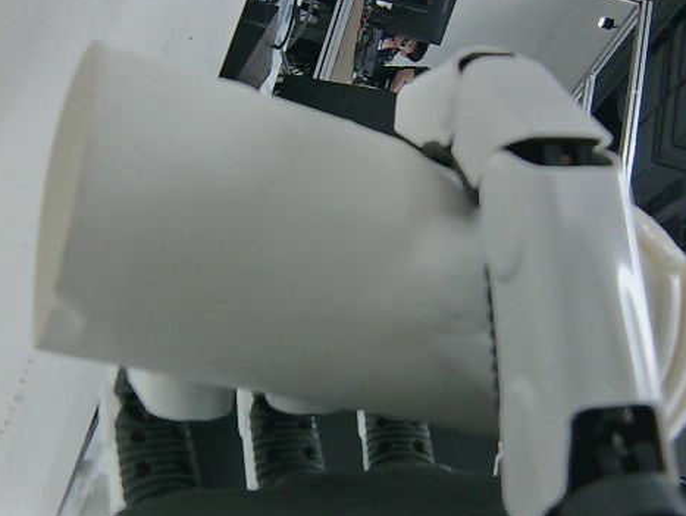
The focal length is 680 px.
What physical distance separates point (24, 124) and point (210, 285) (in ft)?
0.624

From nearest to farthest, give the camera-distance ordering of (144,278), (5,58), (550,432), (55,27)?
(550,432), (144,278), (5,58), (55,27)

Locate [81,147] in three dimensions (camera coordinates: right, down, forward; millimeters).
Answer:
(-41, -17, 107)

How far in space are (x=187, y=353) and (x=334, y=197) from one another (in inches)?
1.44

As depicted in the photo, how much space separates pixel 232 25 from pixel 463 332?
0.481 metres

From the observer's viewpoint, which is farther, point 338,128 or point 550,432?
point 338,128

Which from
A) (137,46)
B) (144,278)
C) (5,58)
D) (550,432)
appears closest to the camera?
(550,432)

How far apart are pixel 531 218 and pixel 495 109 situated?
2.1cm

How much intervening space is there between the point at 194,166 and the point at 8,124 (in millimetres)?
175

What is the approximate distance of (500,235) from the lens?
9.8 centimetres

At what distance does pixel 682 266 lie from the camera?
12.3cm

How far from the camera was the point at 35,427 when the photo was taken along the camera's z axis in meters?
0.348

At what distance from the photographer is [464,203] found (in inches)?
4.73

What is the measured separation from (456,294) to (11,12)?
0.656ft

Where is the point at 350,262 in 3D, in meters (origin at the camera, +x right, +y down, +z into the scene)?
(0.001, 0.001, 0.113)

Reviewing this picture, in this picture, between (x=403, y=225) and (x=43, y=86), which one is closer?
(x=403, y=225)

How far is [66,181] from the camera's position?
11.0cm

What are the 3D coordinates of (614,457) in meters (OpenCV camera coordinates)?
(0.034, 0.025, 0.085)

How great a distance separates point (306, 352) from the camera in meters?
0.116

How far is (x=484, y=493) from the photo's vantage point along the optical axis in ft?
0.375

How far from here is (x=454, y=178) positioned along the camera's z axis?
123 mm

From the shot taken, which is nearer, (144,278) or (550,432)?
(550,432)

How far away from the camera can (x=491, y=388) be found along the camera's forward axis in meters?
0.121
